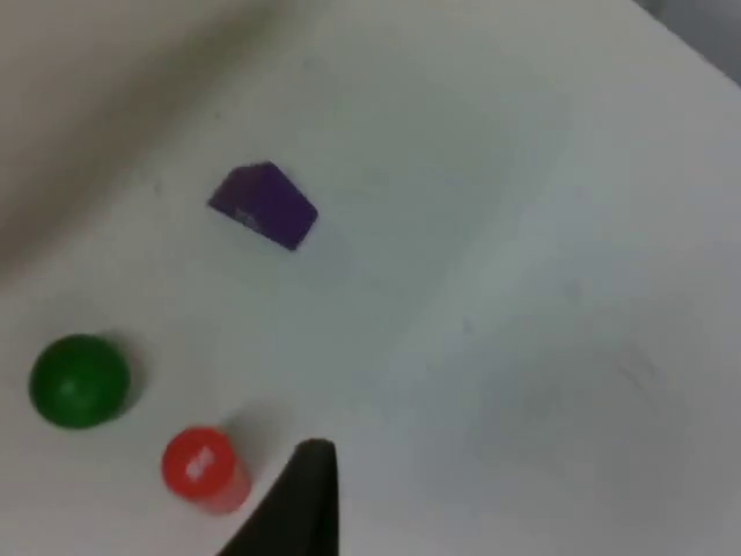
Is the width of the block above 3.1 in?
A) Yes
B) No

B

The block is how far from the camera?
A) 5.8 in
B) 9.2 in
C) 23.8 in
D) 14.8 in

D

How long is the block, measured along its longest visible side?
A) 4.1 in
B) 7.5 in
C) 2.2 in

C

